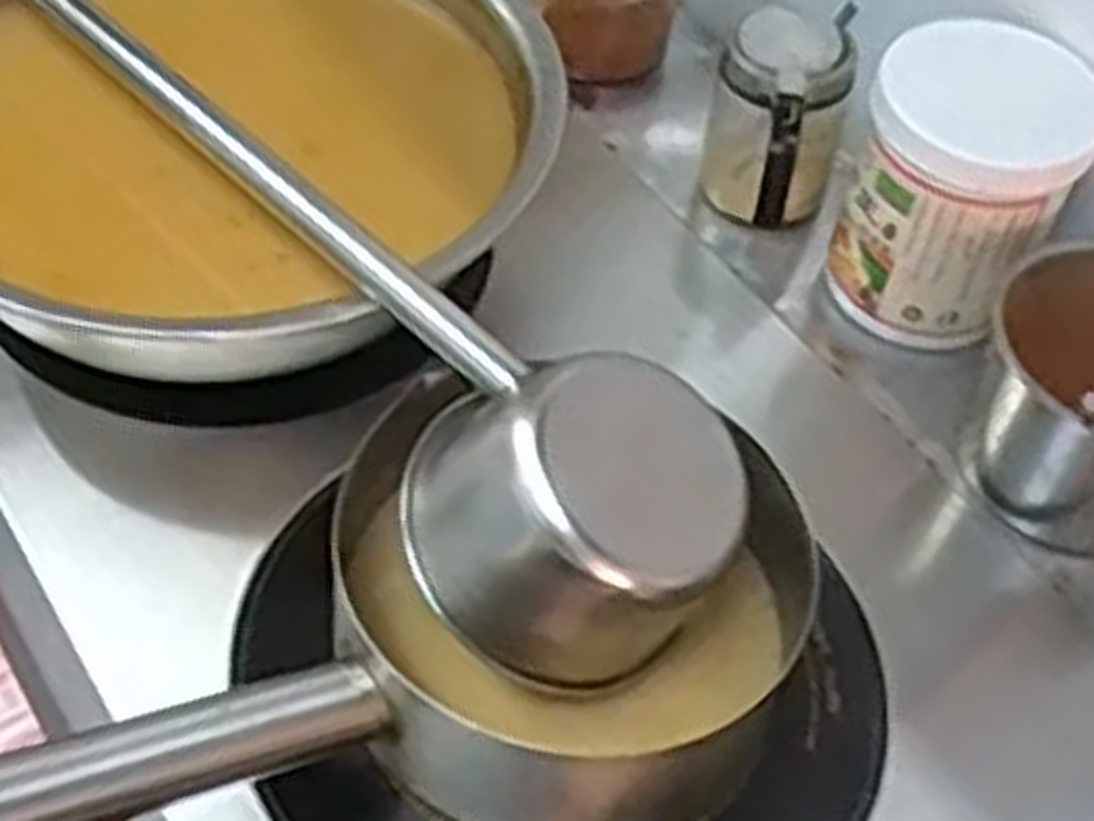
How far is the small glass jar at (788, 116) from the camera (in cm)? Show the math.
Edges: (801, 10), (759, 231)
True size ≈ 13.2 cm
Apparent size = √((801 − 759)² + (231 − 10)²) = 225 px
Focal length ≈ 1540 px
Distance = focal length × true size ÷ apparent size = 1540 × 13.2 ÷ 225 = 90.3 cm
